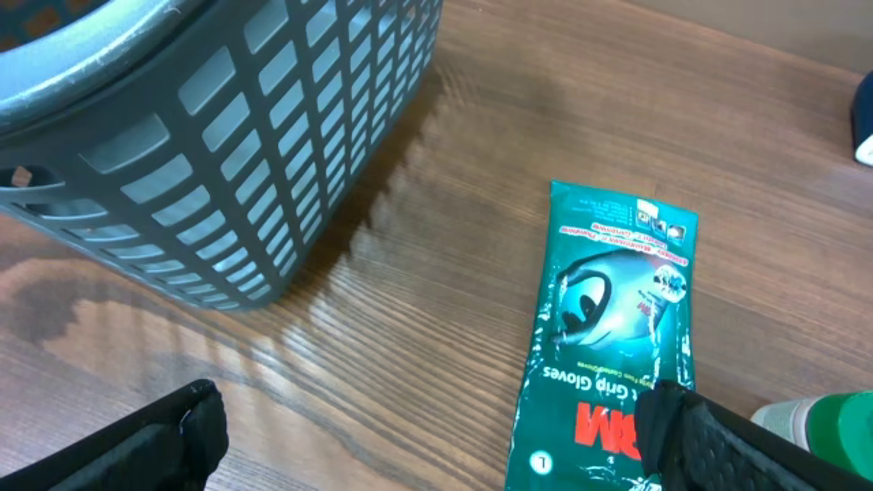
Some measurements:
Q: If the gripper moved sideways into the teal packet seen at (610, 340), which side of the gripper, left or right, would lead into the contact, as the camera sees it?
A: Right
Q: Suppose the planner flips the frame vertically. Which side, right or left, holds the basket seen at (195, 123)?
A: Left
